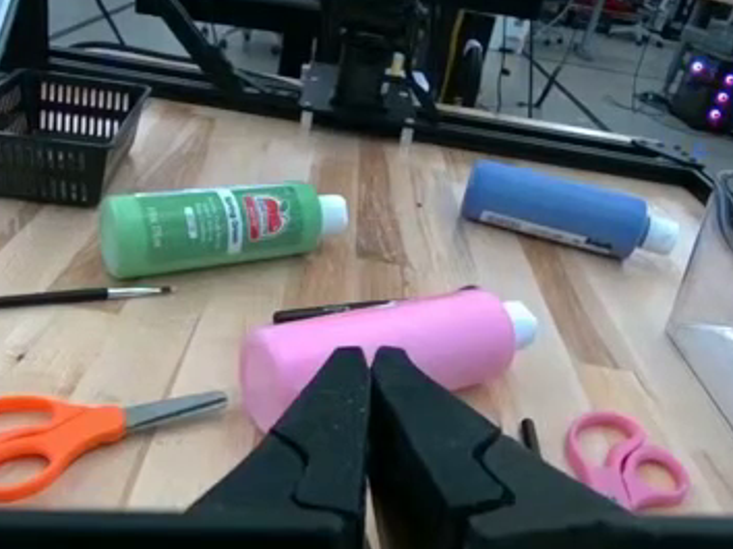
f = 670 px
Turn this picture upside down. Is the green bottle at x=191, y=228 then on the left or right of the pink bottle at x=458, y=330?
right
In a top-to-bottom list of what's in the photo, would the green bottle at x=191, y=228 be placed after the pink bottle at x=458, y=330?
no
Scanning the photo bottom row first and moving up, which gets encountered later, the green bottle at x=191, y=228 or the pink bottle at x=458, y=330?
the green bottle
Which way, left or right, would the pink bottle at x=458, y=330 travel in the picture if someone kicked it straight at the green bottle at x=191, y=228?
left
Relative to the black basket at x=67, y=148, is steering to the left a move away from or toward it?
toward
